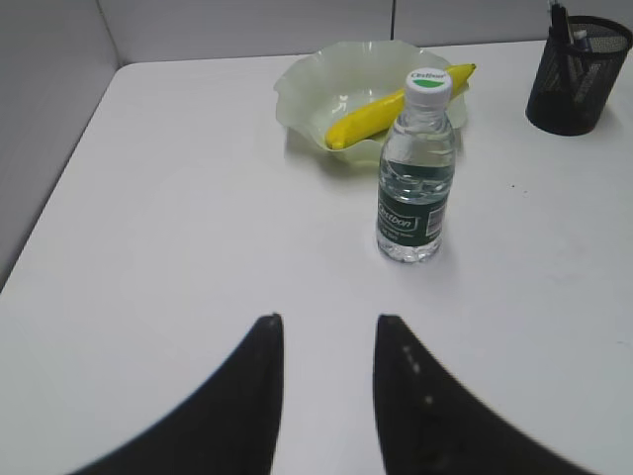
<question>Suppose a robot must pull the bottle near (418, 150), not push it, so it ends up further off-centre in the image. Which side of the bottle near (418, 150) should the gripper hold, left or right?</question>
<answer>right</answer>
<question>Seen through the front of a slide of this image, which side holds the pen holder near (577, 74), right or left?</question>
<answer>right</answer>
<question>After a pan to centre the pen holder near (577, 74) that stops halfway, on which side of centre does the pen holder near (577, 74) remain, right or left?</question>
<answer>right</answer>
